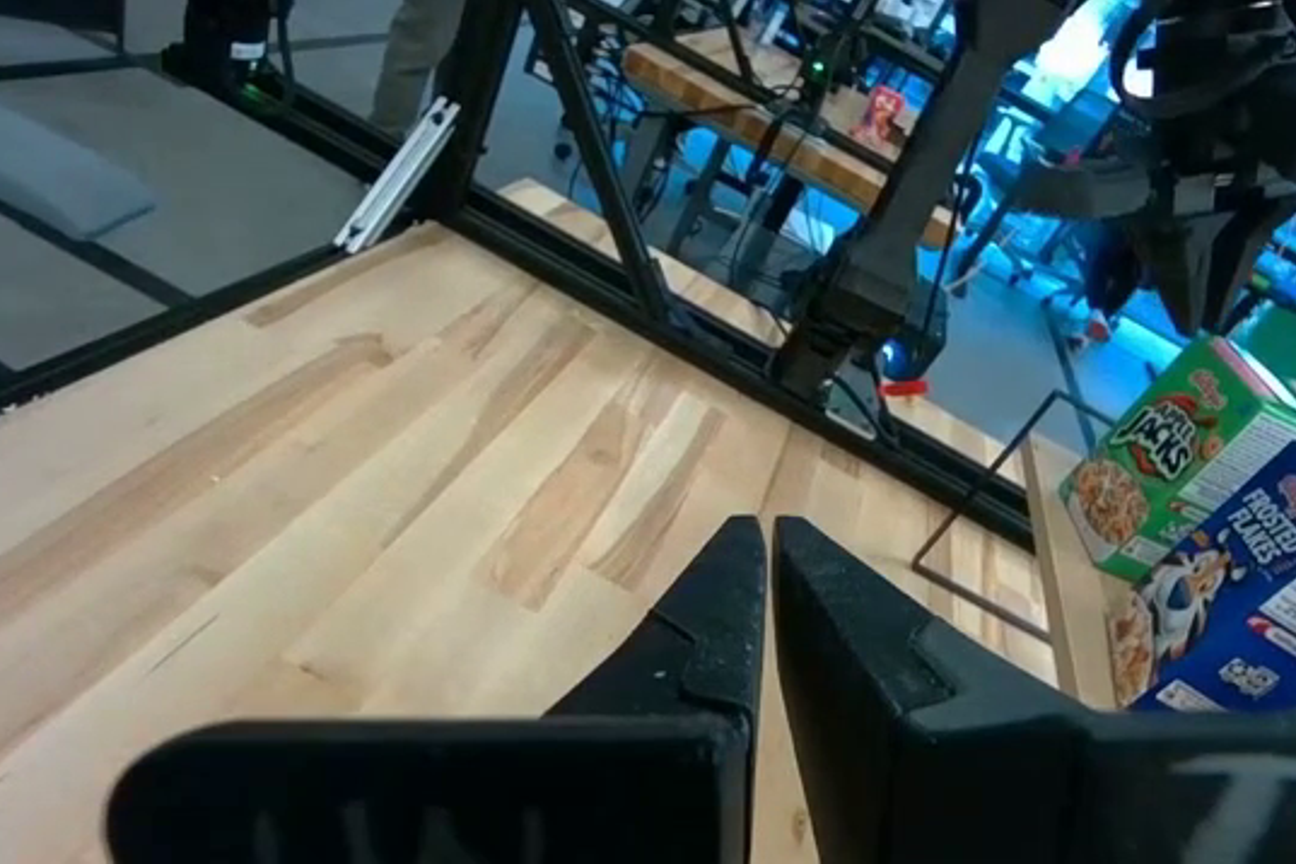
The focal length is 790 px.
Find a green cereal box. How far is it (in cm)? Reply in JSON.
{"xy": [1212, 418], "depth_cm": 39.3}
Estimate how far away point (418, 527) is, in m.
0.44
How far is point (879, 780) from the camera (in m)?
0.06
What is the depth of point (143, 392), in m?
0.43
